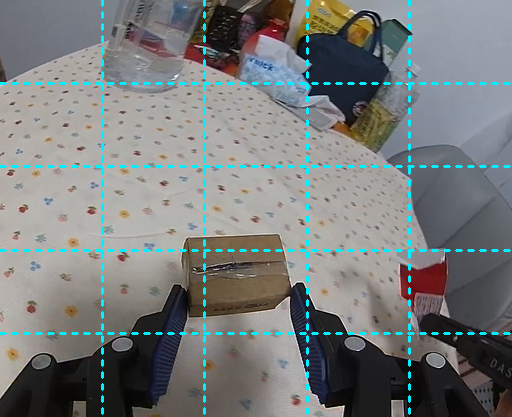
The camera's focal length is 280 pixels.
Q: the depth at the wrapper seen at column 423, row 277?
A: Seen from the camera, the wrapper seen at column 423, row 277 lies at a depth of 20.4 cm.
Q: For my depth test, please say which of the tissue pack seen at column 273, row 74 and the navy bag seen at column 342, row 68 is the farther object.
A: Out of the tissue pack seen at column 273, row 74 and the navy bag seen at column 342, row 68, the one further from the camera is the navy bag.
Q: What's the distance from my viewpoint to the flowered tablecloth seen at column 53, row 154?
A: The camera is separated from the flowered tablecloth seen at column 53, row 154 by 20.1 cm.
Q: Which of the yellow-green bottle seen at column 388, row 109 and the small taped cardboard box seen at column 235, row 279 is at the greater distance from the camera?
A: Checking the yellow-green bottle seen at column 388, row 109 against the small taped cardboard box seen at column 235, row 279, the farther from the camera turns out to be the yellow-green bottle.
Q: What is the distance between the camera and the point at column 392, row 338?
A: The depth of the point at column 392, row 338 is 23.1 cm.
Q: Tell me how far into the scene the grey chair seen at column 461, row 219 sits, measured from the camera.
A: The camera sees the grey chair seen at column 461, row 219 at a depth of 56.0 cm.
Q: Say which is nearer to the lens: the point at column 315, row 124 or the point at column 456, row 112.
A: For the point at column 315, row 124 versus the point at column 456, row 112, closer to the camera is the point at column 315, row 124.
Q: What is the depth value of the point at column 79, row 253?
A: The point at column 79, row 253 lies at roughly 15.9 cm from the camera.
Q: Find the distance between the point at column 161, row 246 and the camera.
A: The camera is separated from the point at column 161, row 246 by 19.4 cm.
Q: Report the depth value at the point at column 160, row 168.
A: The point at column 160, row 168 is at a depth of 25.1 cm.
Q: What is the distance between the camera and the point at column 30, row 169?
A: In camera coordinates, the point at column 30, row 169 has a depth of 17.9 cm.
